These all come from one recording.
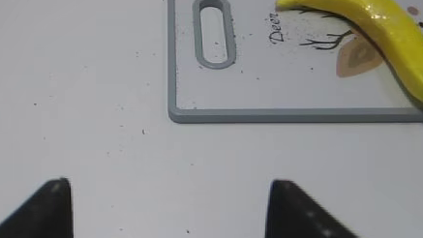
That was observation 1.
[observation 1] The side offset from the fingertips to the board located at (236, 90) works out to 65 mm right.
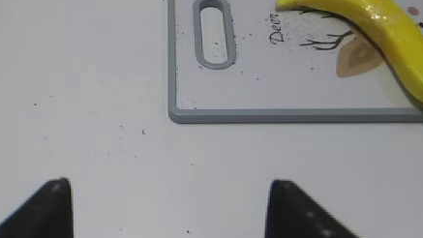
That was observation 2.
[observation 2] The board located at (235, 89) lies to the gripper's right.
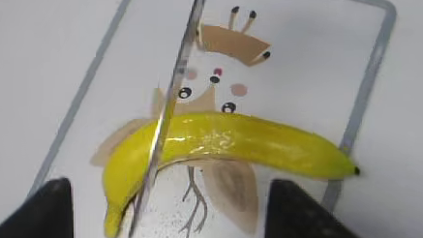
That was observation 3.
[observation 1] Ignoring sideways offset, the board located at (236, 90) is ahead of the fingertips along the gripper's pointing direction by 305 mm.
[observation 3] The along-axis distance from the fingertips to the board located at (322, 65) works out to 253 mm.
